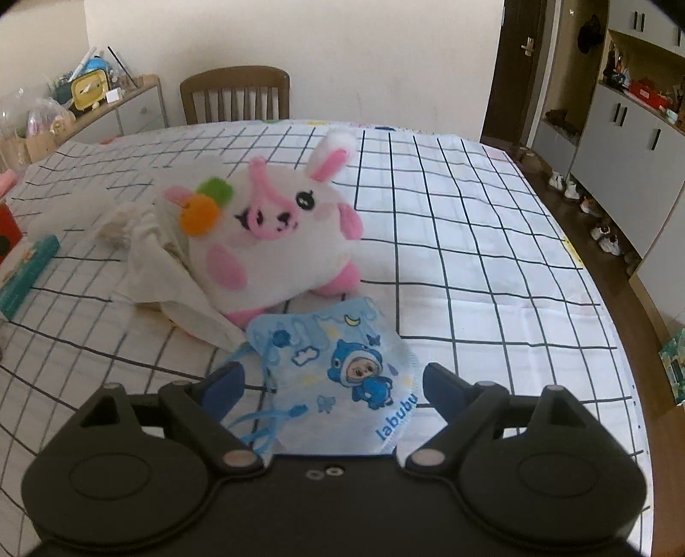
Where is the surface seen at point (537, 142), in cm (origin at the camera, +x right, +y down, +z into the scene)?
(177.9, -132.3, 216.4)

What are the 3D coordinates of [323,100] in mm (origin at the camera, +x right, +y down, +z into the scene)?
(-45, -705, 1019)

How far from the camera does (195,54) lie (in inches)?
33.64

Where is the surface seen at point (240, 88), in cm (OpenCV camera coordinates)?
(-32.4, -69.7, 89.6)

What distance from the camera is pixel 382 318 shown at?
20.9 centimetres

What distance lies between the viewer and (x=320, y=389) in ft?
0.56

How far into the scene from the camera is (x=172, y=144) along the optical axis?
430mm

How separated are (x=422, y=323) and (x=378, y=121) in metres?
1.09

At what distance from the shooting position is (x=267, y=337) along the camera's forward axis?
0.18 metres

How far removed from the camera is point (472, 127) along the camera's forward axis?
1.05 meters

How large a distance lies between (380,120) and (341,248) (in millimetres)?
1090

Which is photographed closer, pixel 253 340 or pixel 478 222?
pixel 253 340

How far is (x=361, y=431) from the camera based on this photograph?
0.15 meters

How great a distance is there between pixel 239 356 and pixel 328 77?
3.647 feet

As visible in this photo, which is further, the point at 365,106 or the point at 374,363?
the point at 365,106

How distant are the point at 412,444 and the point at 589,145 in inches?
97.39

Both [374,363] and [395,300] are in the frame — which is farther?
[395,300]

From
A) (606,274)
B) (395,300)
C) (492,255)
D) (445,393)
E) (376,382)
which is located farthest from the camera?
(606,274)

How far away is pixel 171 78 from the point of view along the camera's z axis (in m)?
0.92

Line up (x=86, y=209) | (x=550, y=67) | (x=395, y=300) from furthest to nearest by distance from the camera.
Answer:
(x=550, y=67), (x=86, y=209), (x=395, y=300)

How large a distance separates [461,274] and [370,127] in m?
0.33

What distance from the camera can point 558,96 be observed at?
184.7 centimetres

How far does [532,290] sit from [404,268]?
114 millimetres
